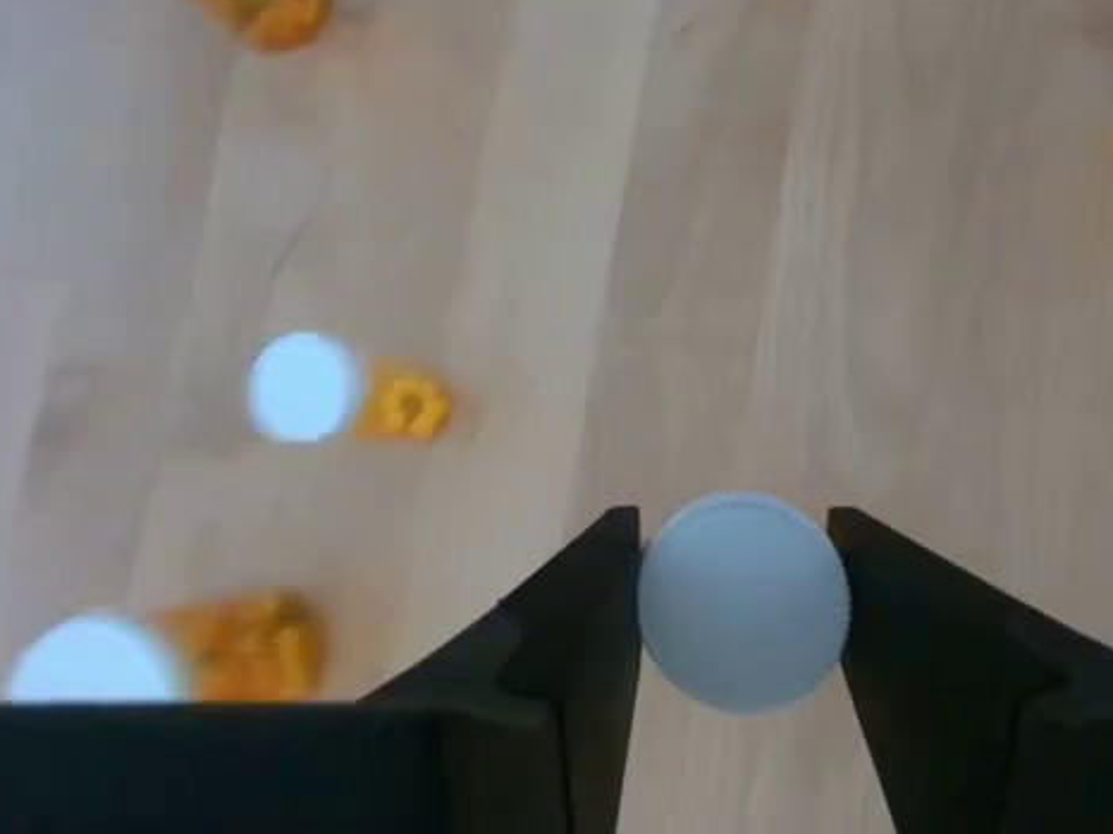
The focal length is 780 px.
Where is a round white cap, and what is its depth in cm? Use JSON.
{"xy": [743, 579], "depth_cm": 9.2}
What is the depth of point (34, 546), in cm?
25.5
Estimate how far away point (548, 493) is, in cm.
23.2
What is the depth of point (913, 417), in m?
0.219
